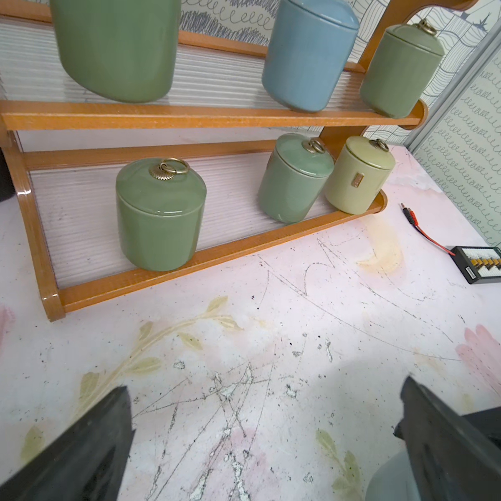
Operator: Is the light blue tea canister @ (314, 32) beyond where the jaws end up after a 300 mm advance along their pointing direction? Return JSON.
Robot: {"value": false}
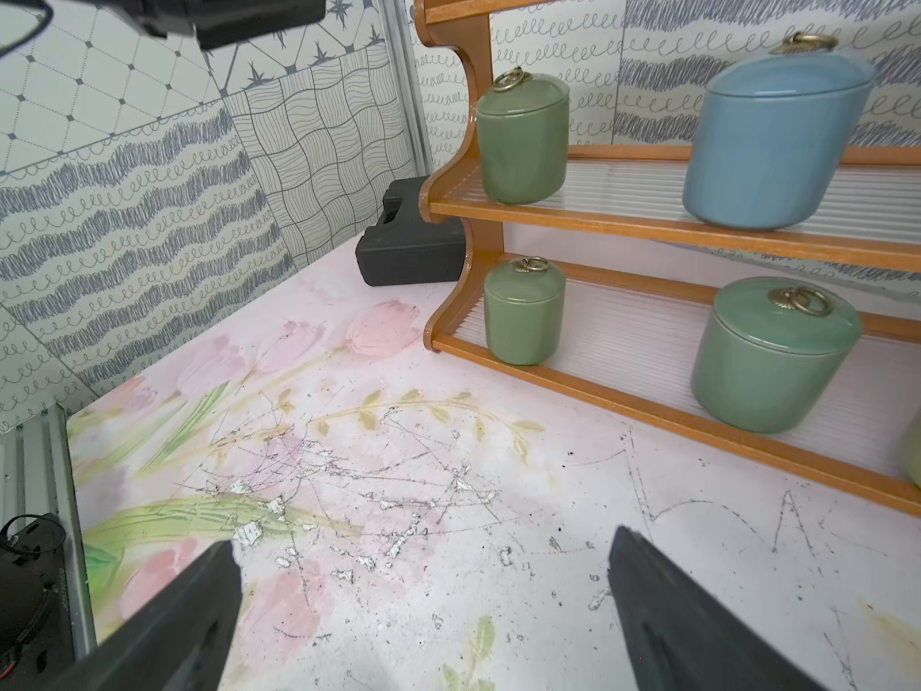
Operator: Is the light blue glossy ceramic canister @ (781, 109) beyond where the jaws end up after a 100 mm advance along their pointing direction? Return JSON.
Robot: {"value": true}
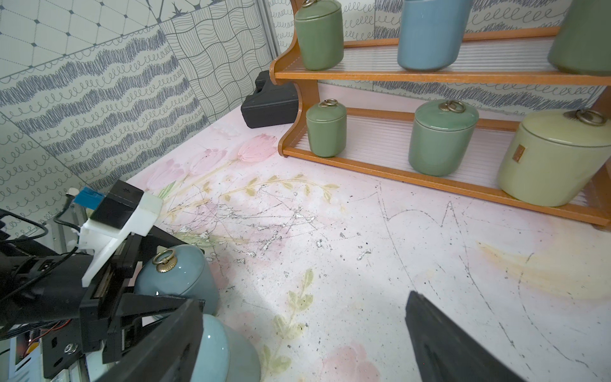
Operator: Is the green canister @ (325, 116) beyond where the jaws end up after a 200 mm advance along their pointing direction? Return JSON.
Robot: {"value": true}
